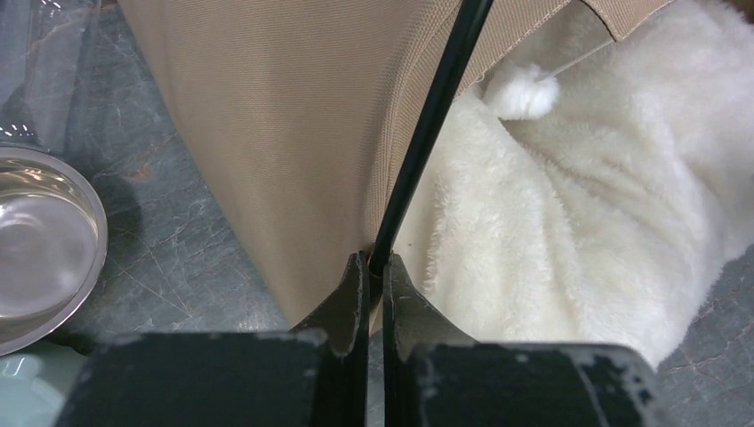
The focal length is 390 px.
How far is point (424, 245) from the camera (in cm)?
19.1
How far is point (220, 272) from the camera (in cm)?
30.3
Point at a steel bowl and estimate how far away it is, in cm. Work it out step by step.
Location: (53, 220)
Edge pixels: (53, 157), (53, 329)
Size in pixels = 329 - 157 = 172 px
Real size ≈ 11.5 cm
Depth = focal length * real size / size in pixels = 390 * 11.5 / 172 = 26.1 cm
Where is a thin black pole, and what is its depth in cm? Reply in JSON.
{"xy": [428, 129], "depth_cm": 10.0}
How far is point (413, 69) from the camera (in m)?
0.109
